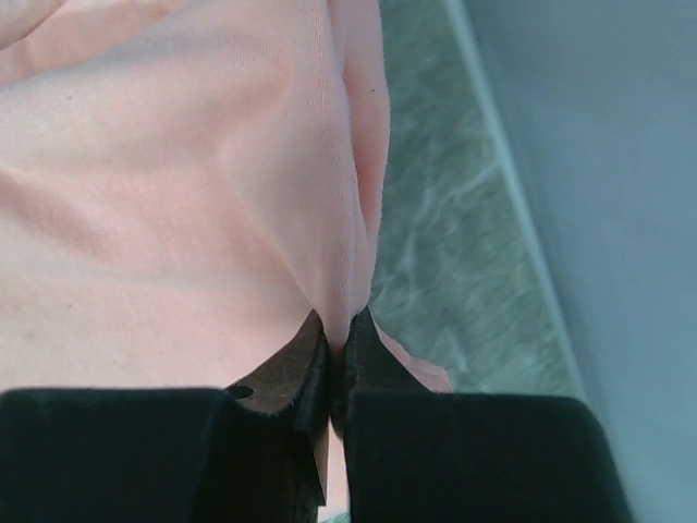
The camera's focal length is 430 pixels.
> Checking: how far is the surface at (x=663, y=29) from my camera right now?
129 millimetres
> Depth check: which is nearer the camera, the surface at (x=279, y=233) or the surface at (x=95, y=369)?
the surface at (x=279, y=233)
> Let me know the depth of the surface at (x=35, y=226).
148 millimetres
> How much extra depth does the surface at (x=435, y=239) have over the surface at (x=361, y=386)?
127 millimetres
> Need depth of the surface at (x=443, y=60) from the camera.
180 millimetres
